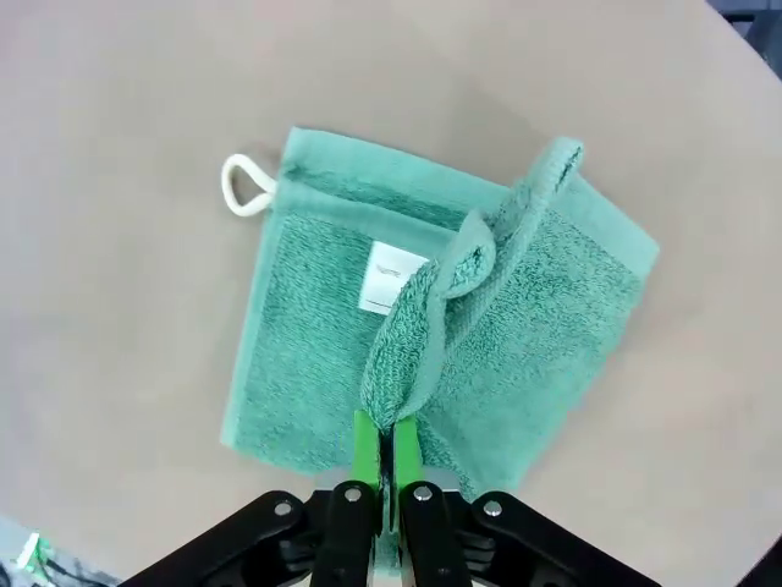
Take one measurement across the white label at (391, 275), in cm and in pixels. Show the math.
Physical size ≈ 3.2 cm
Edge pixels: (378, 313), (400, 250)
Size in pixels = √((400 - 378)² + (313 - 250)²) = 67 px
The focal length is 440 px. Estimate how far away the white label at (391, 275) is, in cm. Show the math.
Depth = focal length × physical size / size in pixels = 440 × 3.2 / 67 = 21.0 cm
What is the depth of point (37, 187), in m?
0.187
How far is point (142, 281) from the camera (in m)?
0.210
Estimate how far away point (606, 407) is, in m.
0.252
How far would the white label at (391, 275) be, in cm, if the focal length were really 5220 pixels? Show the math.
Depth = focal length × physical size / size in pixels = 5220 × 3.2 / 67 = 249.3 cm
